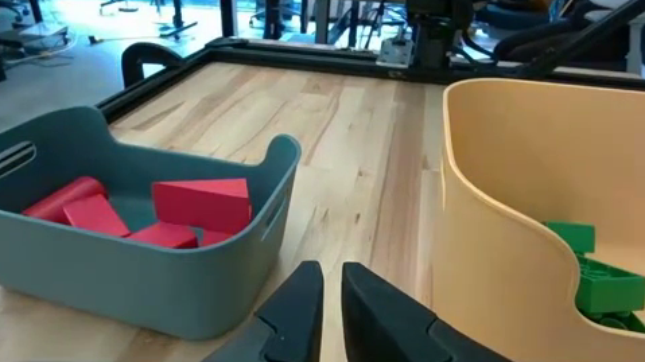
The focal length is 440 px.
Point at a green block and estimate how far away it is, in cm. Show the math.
Location: (610, 291)
Edges: (609, 312), (612, 267)
Size in the image = √((612 − 609)² + (312 − 267)²) = 45 px
Actual size ≈ 2.6 cm
Distance from the camera = focal length × actual size ÷ size in the image = 440 × 2.6 ÷ 45 = 25.4 cm
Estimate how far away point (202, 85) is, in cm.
68.0
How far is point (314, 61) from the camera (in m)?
0.746
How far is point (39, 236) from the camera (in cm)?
25.0
